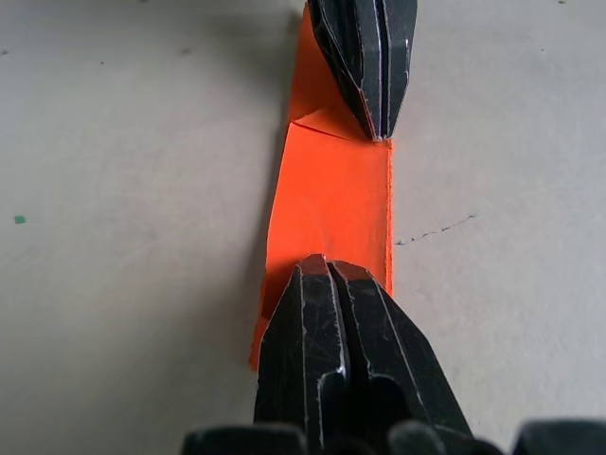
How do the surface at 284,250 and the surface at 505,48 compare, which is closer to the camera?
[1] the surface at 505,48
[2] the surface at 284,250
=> 2
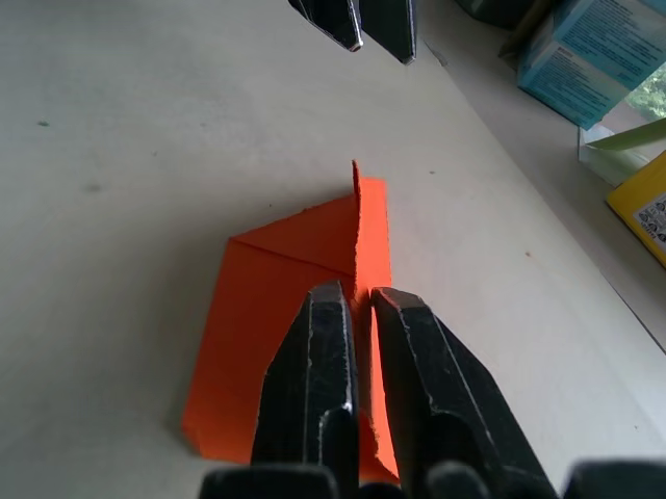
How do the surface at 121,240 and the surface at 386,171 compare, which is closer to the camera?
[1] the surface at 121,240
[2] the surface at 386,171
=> 1
